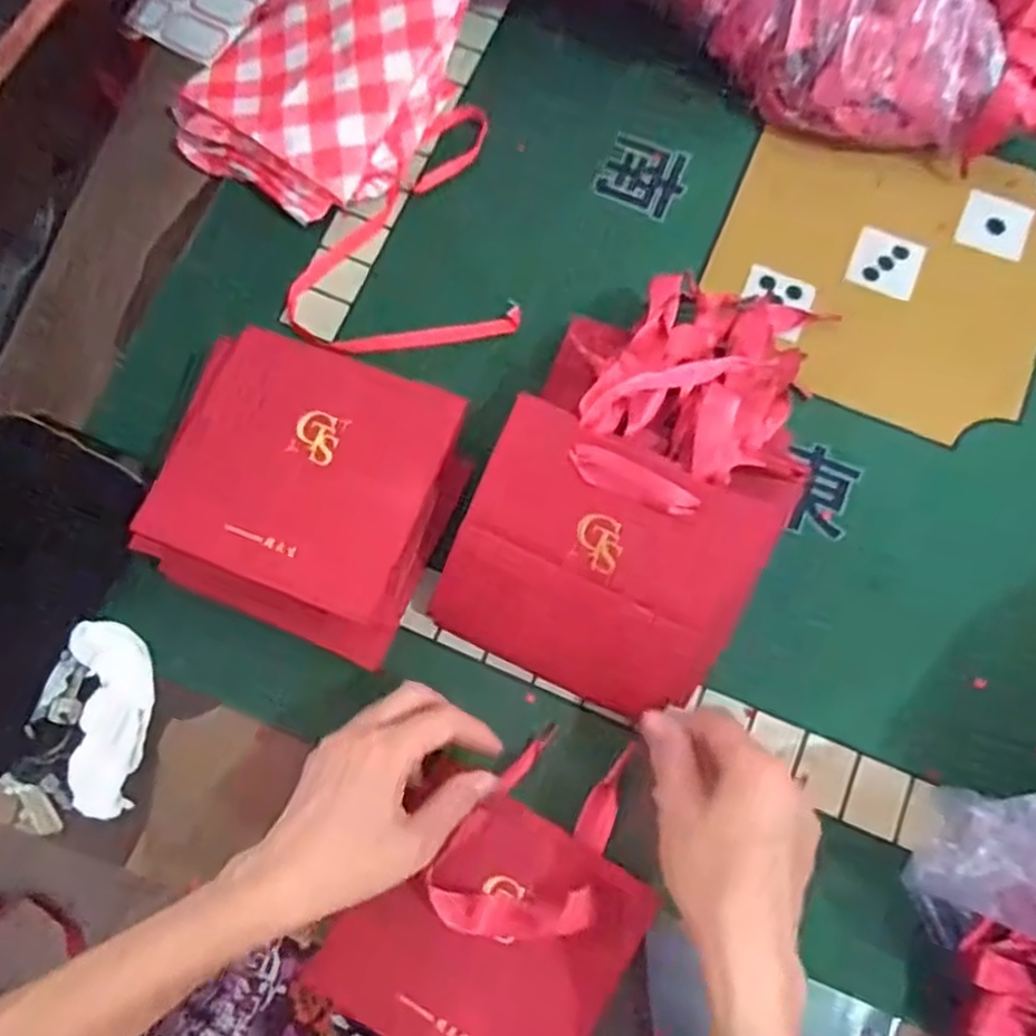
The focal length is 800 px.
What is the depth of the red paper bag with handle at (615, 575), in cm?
42.6
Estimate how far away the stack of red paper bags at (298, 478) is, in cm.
45.5
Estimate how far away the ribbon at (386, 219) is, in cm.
53.4
